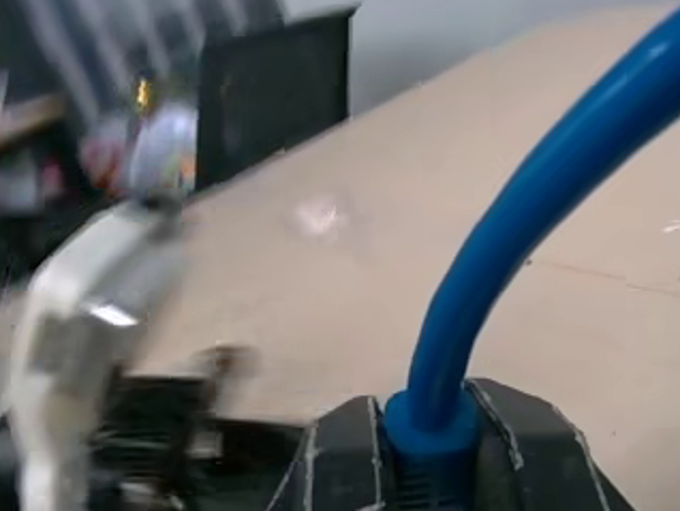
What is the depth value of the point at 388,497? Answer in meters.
The camera is 0.072 m from the point at 388,497.

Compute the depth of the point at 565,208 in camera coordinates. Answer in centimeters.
That's 6.7 cm.

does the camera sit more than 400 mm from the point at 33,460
no

